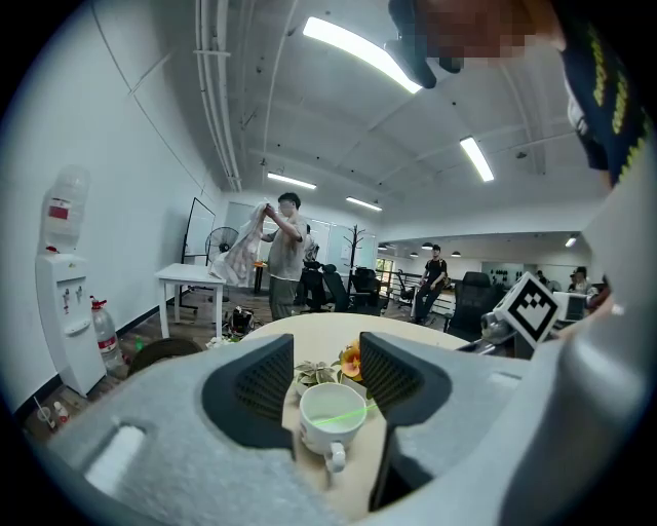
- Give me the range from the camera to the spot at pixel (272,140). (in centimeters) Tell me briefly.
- From the viewpoint of this photo, the spot at pixel (272,140) is 301.5 cm away.
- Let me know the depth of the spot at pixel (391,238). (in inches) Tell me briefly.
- The estimated depth of the spot at pixel (391,238) from the camera is 213.8 in.
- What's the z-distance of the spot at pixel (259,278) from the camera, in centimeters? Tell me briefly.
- From where the picture was taken, the spot at pixel (259,278) is about 387.1 cm away.
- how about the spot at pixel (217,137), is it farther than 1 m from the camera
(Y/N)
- Y
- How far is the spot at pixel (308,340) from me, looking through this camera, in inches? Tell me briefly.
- The distance between the lens and the spot at pixel (308,340) is 21.0 in.
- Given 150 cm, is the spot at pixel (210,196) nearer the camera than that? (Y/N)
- N
